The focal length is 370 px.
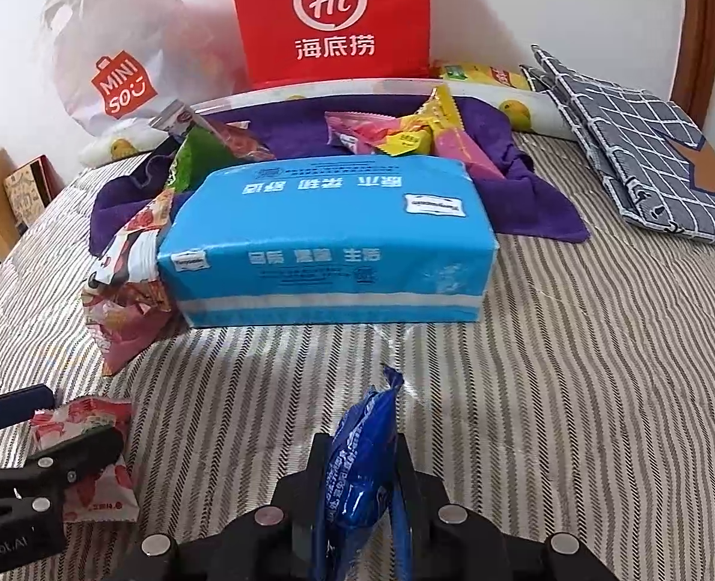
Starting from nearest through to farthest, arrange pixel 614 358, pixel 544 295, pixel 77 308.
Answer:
pixel 614 358, pixel 544 295, pixel 77 308

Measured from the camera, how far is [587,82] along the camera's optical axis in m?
0.38

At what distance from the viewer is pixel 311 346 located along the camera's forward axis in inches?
7.21

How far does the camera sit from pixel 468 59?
1.534 feet

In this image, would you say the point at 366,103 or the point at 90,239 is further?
the point at 366,103

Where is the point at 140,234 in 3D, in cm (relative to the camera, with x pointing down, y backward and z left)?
(-3.2, -16.3, 10.8)

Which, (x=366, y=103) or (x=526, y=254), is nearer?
(x=526, y=254)

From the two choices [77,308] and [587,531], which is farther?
[77,308]

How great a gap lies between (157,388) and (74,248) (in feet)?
0.76

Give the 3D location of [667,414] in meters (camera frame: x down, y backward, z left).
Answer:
(0.057, -0.137, -0.166)

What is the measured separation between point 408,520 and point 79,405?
0.17 m

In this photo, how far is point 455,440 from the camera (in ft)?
0.47

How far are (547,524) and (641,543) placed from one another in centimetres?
5.3

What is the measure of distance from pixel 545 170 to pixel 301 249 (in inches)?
11.26

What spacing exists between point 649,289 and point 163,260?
29.9 cm

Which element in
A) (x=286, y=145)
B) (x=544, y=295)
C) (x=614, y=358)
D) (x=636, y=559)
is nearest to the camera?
(x=636, y=559)

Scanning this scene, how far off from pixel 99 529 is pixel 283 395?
0.12 meters

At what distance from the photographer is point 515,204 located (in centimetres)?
22.7

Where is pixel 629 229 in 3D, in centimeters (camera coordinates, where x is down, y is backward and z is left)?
(-6.3, -25.3, -23.2)

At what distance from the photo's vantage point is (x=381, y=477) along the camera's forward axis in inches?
3.56

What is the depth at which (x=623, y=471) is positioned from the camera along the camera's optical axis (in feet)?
0.40

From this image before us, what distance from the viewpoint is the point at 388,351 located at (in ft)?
0.58

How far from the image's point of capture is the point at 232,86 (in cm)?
43.8
